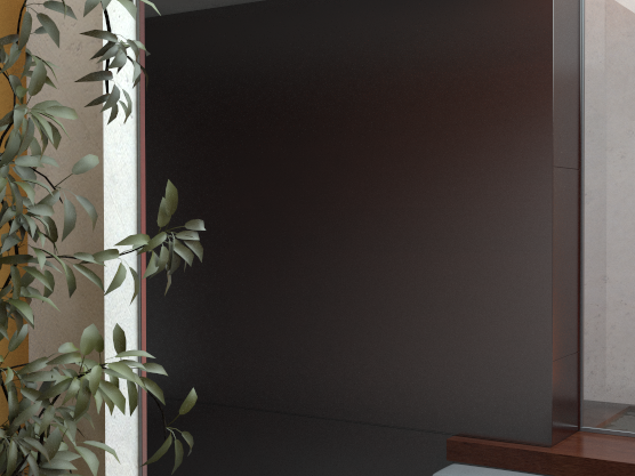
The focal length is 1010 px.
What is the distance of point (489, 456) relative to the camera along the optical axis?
5.13 meters

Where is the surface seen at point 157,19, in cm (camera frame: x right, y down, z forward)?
(-100, -137, 628)

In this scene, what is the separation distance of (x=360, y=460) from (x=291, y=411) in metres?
0.50

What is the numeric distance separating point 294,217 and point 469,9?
1501mm

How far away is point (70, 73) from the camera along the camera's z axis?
235 cm

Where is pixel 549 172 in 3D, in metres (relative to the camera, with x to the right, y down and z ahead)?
(1.13, -0.32, 5.04)

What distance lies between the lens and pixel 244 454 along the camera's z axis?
19.7ft

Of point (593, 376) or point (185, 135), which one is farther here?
point (185, 135)

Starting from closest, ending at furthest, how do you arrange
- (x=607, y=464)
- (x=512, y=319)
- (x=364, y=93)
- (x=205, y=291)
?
(x=607, y=464), (x=512, y=319), (x=364, y=93), (x=205, y=291)

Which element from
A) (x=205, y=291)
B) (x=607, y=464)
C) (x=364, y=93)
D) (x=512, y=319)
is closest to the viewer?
(x=607, y=464)

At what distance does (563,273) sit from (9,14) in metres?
3.53

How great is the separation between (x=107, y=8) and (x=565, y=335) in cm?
358

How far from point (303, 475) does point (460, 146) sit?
2.08 meters

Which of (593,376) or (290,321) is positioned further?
(290,321)

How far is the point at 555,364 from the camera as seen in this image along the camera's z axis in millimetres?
5117

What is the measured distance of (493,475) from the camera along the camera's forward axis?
4.25m

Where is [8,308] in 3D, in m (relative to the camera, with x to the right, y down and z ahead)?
(-0.63, 0.14, 2.03)

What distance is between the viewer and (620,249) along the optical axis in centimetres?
535

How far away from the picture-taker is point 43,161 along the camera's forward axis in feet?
6.80

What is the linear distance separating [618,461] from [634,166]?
1514 mm

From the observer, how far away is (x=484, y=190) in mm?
5215

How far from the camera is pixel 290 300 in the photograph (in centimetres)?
582

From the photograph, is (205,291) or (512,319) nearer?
(512,319)
